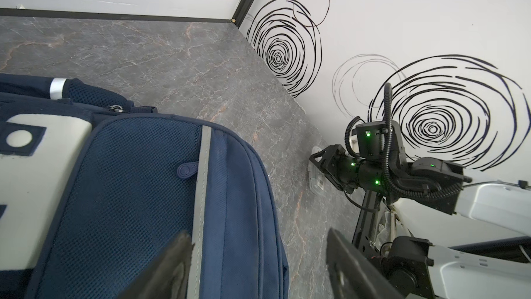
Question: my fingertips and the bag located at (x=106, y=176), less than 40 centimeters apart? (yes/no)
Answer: yes

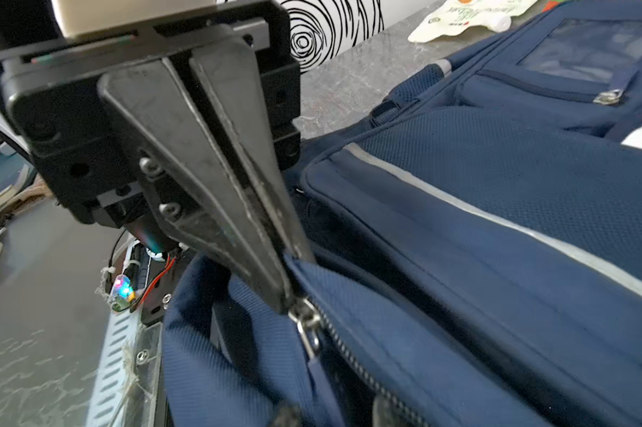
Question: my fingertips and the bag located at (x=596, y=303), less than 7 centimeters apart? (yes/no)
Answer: no

